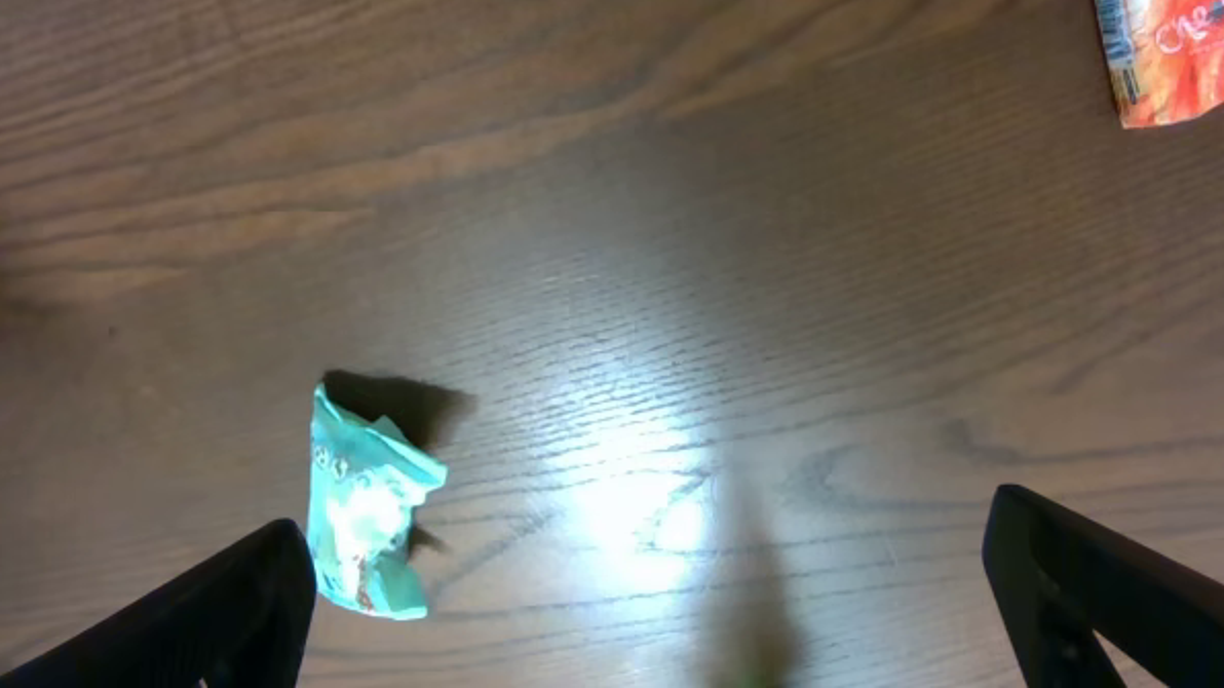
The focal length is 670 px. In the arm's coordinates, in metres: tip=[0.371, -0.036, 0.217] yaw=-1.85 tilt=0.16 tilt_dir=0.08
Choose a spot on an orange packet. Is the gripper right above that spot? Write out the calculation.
Orange packet: pixel (1183, 54)
Going straight down, the gripper lands at: (660, 257)
Gap right in the picture ≈ 0.196 m
Gap up in the picture ≈ 0.086 m
Picture right, in the arm's axes = (cos(yaw), sin(yaw)) = (cos(-1.85), sin(-1.85)) = (-0.276, -0.961)
Picture up, in the arm's axes = (-sin(yaw), cos(yaw)) = (0.961, -0.276)
Move = gap right * picture right + gap up * picture up = 0.196 * (-0.276, -0.961) + 0.086 * (0.961, -0.276) = (0.029, -0.212) m
Goal = tip + move = (0.371, -0.036) + (0.029, -0.212) = (0.400, -0.248) m
Length of the move = sqrt(0.029^2 + (-0.212)^2) = 0.214 m
Lined up (within 0.02 m)? 0.214 >= 0.02, so no
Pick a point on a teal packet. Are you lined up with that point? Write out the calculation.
Teal packet: pixel (376, 475)
Going straight down, the gripper lands at: (660, 257)
Gap right in the picture ≈ -0.131 m
Gap up in the picture ≈ -0.099 m
Picture right, in the arm's axes = (cos(yaw), sin(yaw)) = (cos(-1.85), sin(-1.85)) = (-0.276, -0.961)
Picture up, in the arm's axes = (-sin(yaw), cos(yaw)) = (0.961, -0.276)
Move = gap right * picture right + gap up * picture up = -0.131 * (-0.276, -0.961) + (-0.099) * (0.961, -0.276) = (-0.059, 0.153) m
Goal = tip + move = (0.371, -0.036) + (-0.059, 0.153) = (0.312, 0.117) m
Length of the move = sqrt((-0.059)^2 + 0.153^2) = 0.164 m
Lined up (within 0.02 m)? 0.164 >= 0.02, so no
